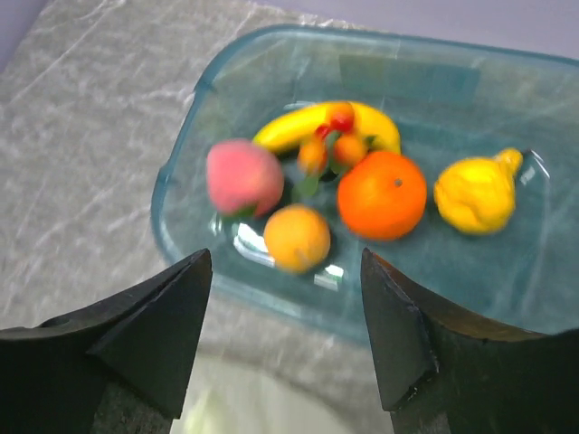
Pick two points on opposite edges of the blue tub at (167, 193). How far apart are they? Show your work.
Real size ≈ 27.4 cm
Edges: (357, 342), (386, 34)
Apparent size = √((386 − 357)² + (342 − 34)²) = 309 px
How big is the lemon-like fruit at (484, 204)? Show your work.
Real size ≈ 6.2 cm
Edges: (473, 158), (491, 232)
Apparent size = √((491 − 473)² + (232 − 158)²) = 76 px
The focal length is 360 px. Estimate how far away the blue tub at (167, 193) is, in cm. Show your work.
Depth = focal length × real size / apparent size = 360 × 27.4 / 309 = 31.9 cm
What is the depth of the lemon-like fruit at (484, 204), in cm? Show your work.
Depth = focal length × real size / apparent size = 360 × 6.2 / 76 = 29.4 cm
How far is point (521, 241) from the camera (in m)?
0.317
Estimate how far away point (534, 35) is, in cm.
33.7
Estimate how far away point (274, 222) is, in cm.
30.9
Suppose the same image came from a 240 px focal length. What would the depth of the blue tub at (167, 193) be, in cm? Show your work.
Depth = focal length × real size / apparent size = 240 × 27.4 / 309 = 21.3 cm
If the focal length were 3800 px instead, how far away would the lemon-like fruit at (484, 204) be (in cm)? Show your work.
Depth = focal length × real size / apparent size = 3800 × 6.2 / 76 = 310.0 cm
